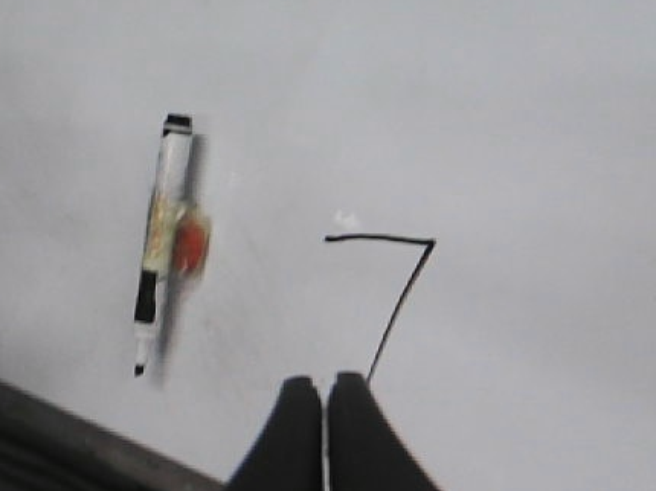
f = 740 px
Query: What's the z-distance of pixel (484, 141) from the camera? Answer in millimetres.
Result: 319
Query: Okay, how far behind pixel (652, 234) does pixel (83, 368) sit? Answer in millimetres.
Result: 170
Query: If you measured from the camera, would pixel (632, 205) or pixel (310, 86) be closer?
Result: pixel (632, 205)
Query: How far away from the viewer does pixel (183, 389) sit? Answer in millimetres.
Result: 413
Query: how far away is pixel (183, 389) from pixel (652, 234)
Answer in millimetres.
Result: 253
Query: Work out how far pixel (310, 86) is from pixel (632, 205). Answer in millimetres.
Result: 160
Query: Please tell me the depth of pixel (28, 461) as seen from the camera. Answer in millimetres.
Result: 681
